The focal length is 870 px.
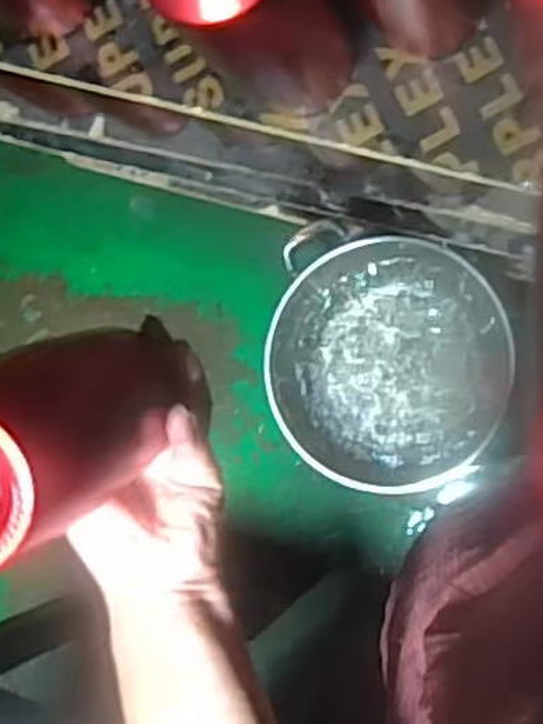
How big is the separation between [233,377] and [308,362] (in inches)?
8.38

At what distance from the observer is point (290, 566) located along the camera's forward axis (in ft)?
4.744

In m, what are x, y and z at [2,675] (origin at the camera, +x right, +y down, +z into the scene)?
(-0.258, 0.306, 0.947)

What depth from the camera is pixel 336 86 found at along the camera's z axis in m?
0.583

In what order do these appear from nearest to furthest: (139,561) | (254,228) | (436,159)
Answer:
1. (139,561)
2. (436,159)
3. (254,228)

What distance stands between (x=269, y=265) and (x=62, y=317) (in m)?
0.378

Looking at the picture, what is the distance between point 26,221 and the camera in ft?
5.090

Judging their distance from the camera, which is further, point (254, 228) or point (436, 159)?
point (254, 228)

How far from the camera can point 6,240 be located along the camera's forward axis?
5.172 feet

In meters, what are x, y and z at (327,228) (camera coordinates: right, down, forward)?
(0.082, -0.188, 1.196)

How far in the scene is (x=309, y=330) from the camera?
1276 millimetres

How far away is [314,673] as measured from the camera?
892mm

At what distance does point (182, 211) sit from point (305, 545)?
0.575 metres

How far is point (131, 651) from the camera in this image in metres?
0.477

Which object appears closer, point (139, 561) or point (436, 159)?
point (139, 561)

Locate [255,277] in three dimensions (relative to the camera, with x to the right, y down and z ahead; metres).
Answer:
(-0.019, -0.140, 1.423)

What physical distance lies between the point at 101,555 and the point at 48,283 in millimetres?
1129

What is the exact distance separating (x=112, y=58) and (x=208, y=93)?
0.265ft

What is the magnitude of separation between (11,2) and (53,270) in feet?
3.054

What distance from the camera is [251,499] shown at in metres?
1.453

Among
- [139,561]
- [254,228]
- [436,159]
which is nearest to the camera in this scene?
[139,561]

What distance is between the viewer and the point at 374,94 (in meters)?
0.581
